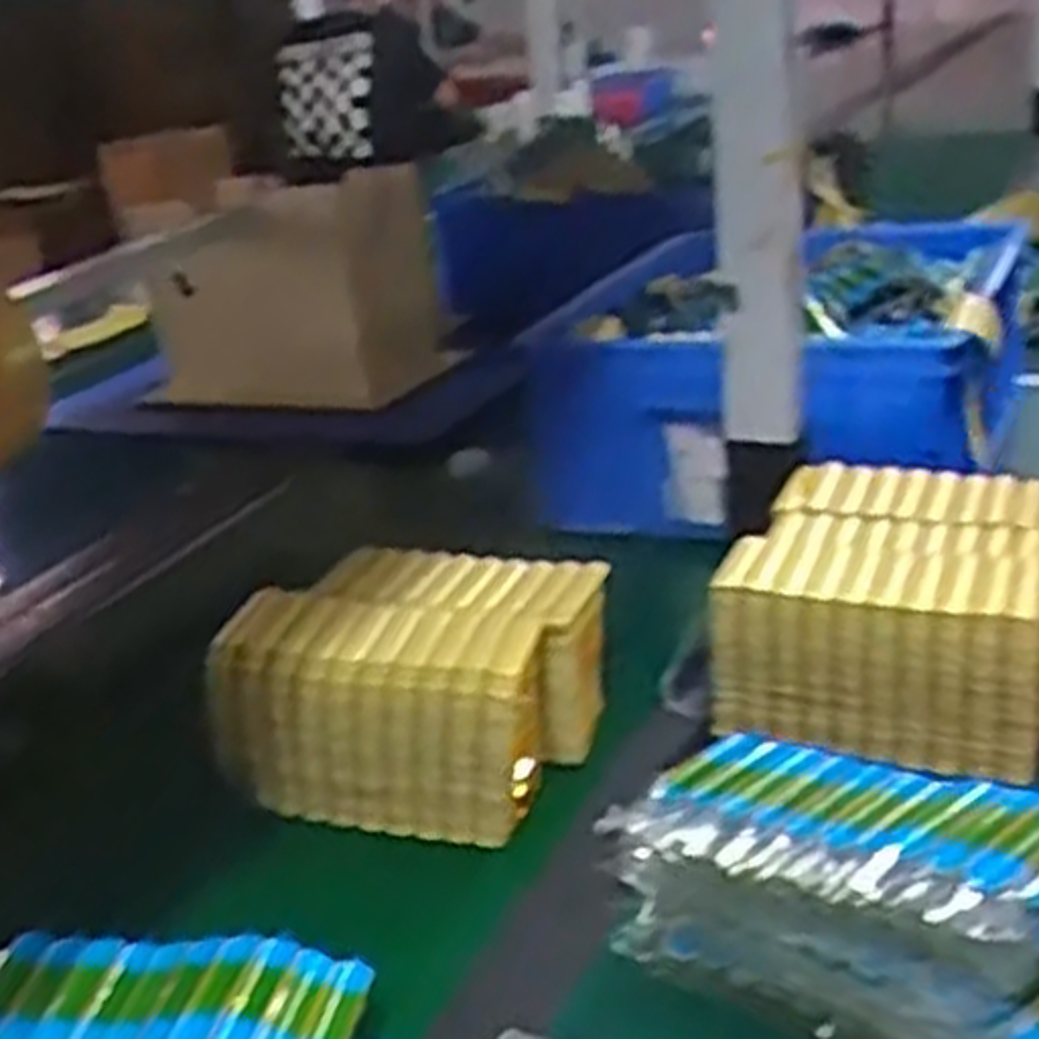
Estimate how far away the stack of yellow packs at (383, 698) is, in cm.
78.4
